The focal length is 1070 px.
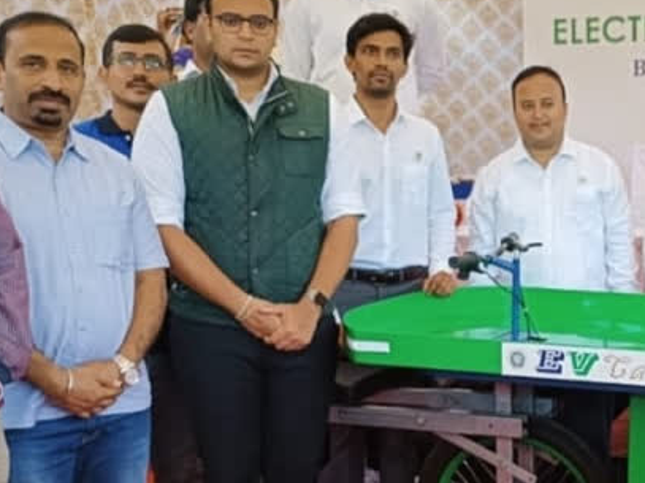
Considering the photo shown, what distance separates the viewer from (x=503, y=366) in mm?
2485

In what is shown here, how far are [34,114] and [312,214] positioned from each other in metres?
0.65

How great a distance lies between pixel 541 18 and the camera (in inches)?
187

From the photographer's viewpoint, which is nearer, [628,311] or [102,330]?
[102,330]

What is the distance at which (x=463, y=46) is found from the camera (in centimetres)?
791

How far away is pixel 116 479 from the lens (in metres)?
2.19

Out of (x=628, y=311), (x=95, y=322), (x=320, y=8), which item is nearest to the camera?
(x=95, y=322)

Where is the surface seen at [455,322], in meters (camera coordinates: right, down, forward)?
(0.38, 0.23, 3.08)

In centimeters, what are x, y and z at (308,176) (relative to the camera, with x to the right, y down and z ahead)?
(-3, -14, 242)

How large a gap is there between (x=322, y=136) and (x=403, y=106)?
1.68 m

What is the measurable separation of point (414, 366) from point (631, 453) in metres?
0.56

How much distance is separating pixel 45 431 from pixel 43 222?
1.30ft

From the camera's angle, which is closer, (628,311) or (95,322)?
(95,322)

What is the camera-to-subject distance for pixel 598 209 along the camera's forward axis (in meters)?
3.29

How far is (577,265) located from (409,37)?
869 mm

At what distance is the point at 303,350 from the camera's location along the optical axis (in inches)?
95.3

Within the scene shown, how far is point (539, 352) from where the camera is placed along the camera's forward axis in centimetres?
243

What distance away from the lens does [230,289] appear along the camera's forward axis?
2.33 m

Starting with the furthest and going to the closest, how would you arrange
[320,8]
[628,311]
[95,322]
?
[320,8] > [628,311] > [95,322]

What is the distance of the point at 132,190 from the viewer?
86.3 inches

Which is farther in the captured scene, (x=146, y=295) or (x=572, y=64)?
(x=572, y=64)

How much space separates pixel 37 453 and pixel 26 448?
0.02 meters

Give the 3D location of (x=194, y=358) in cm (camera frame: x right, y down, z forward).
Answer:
(-28, 26, 241)
